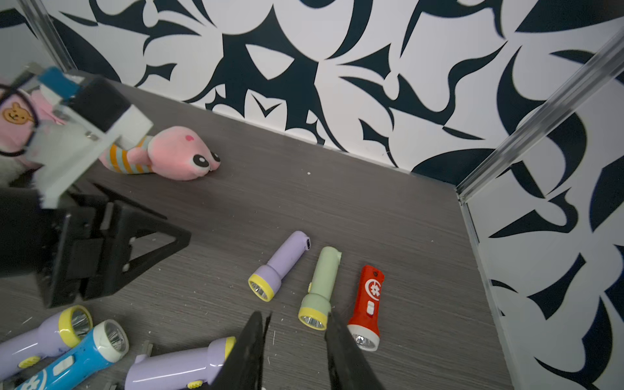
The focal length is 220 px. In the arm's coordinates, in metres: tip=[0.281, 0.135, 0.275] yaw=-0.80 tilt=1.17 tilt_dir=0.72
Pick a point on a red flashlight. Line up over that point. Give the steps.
Red flashlight: pixel (362, 322)
Spot straight below the gripper: (277, 370)
Gap right in the picture ≈ 0.116 m
Gap up in the picture ≈ 0.050 m
Picture right, in the arm's axes = (cos(yaw), sin(yaw)) = (cos(-0.80), sin(-0.80)) = (0.697, -0.717)
Picture up, in the arm's axes = (-sin(yaw), cos(yaw)) = (0.717, 0.697)
Move = gap right × picture right + gap up × picture up = 0.116 × (0.697, -0.717) + 0.050 × (0.717, 0.697) = (0.117, -0.048) m
Target = tip + move = (0.281, 0.135) + (0.117, -0.048) = (0.398, 0.087) m
Length of the move = √(0.117² + (-0.048)²) = 0.126 m
Already lined up (within 0.02 m)? 0.126 ≥ 0.02, so no
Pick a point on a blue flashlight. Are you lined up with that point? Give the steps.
Blue flashlight: pixel (100, 350)
Spot straight below the gripper: (277, 370)
Gap right in the picture ≈ -0.204 m
Gap up in the picture ≈ 0.010 m
Picture right, in the arm's axes = (cos(yaw), sin(yaw)) = (cos(-0.80), sin(-0.80)) = (0.697, -0.717)
Picture up, in the arm's axes = (-sin(yaw), cos(yaw)) = (0.717, 0.697)
Move = gap right × picture right + gap up × picture up = -0.204 × (0.697, -0.717) + 0.010 × (0.717, 0.697) = (-0.135, 0.153) m
Target = tip + move = (0.281, 0.135) + (-0.135, 0.153) = (0.146, 0.288) m
Length of the move = √((-0.135)² + 0.153²) = 0.204 m
Lined up (within 0.02 m)? 0.204 ≥ 0.02, so no
